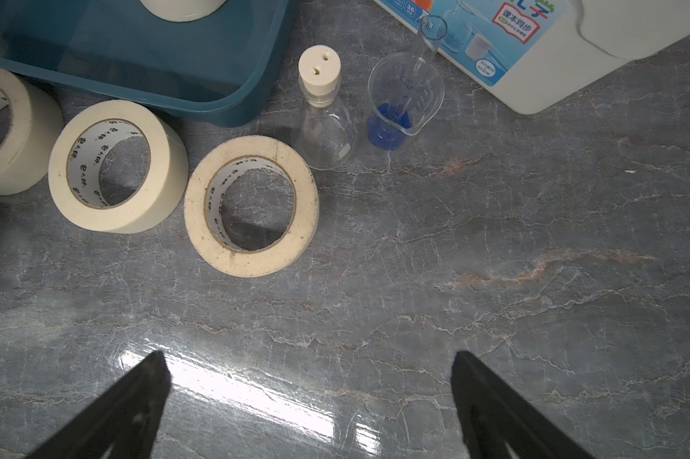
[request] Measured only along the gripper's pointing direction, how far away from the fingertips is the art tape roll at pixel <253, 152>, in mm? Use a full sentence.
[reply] For the fingertips to be even with the art tape roll at pixel <253, 152>, the arm must advance 188 mm.
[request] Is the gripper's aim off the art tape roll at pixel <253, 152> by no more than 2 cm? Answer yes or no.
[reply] no
